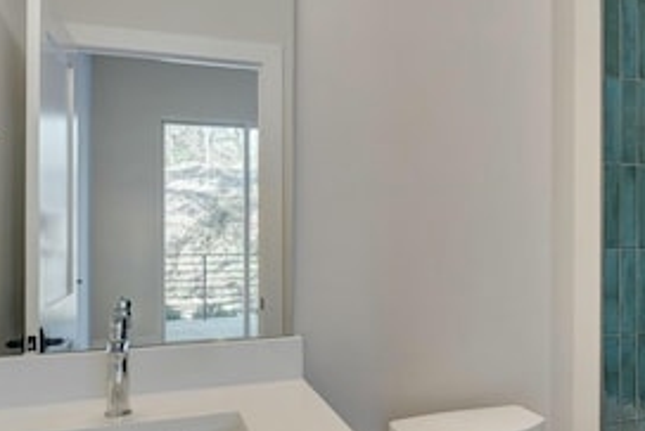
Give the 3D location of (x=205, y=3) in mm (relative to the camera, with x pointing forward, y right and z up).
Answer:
(1698, -252, 485)

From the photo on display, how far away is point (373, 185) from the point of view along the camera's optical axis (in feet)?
5.79

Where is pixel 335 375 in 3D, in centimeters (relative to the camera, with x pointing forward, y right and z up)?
(174, 4, -40)

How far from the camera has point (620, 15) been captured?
1858mm

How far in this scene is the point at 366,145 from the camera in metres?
1.76

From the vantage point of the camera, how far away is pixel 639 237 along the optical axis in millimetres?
1867

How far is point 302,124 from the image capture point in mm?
1726

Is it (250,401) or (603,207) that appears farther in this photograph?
(603,207)

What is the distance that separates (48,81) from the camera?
1.63 m

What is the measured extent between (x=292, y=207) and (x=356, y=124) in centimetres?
26

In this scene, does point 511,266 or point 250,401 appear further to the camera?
point 511,266

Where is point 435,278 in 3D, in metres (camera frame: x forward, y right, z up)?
(1.80, 0.30, -0.17)

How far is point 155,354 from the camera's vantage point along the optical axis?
5.34ft

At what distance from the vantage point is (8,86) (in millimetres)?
1604

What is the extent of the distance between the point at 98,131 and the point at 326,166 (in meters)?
0.50

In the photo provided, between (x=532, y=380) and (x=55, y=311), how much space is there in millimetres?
1191

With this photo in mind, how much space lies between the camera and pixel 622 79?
1.86m

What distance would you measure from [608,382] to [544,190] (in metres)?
0.58

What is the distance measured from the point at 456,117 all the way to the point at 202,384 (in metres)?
0.91

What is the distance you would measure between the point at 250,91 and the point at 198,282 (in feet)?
1.52
